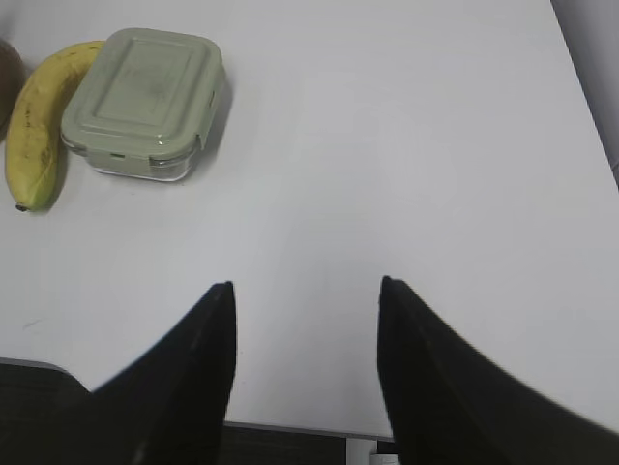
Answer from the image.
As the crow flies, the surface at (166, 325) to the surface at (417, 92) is 14in.
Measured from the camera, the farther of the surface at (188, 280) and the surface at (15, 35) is the surface at (15, 35).
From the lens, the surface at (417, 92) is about 20in away.
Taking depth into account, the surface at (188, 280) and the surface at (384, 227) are 7in apart.
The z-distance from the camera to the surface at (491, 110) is 20in.
